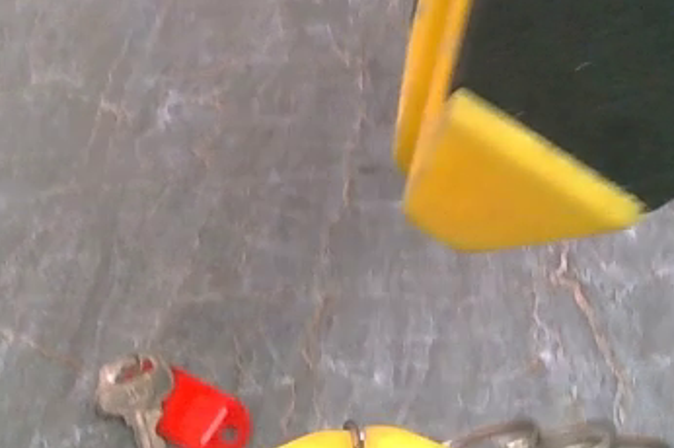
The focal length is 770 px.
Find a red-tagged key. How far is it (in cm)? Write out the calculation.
Location: (205, 421)
Opposite edges: (163, 399), (244, 443)
Size in pixels = √((244 - 163)² + (443 - 399)²) = 92 px
Actual size ≈ 3.1 cm
Depth = focal length × actual size / size in pixels = 770 × 3.1 / 92 = 25.9 cm
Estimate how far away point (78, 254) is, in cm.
30.5
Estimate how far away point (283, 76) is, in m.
0.375
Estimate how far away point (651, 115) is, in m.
0.106
